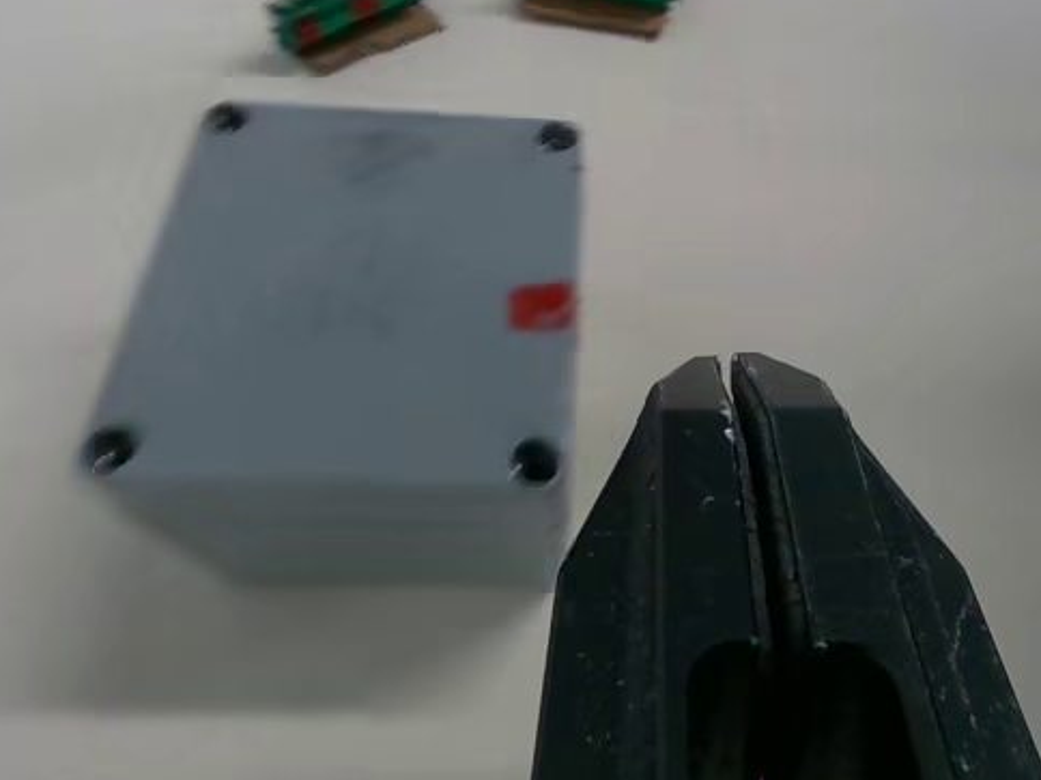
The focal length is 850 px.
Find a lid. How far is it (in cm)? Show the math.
Position in the image: (358, 289)
Opposite edges: (140, 289), (576, 308)
Apparent size = √((576 − 140)² + (308 − 289)²) = 436 px
True size ≈ 6.9 cm
Distance = focal length × true size ÷ apparent size = 850 × 6.9 ÷ 436 = 13.5 cm
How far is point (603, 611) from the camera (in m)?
0.064
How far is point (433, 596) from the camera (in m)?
0.168
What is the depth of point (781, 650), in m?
0.062
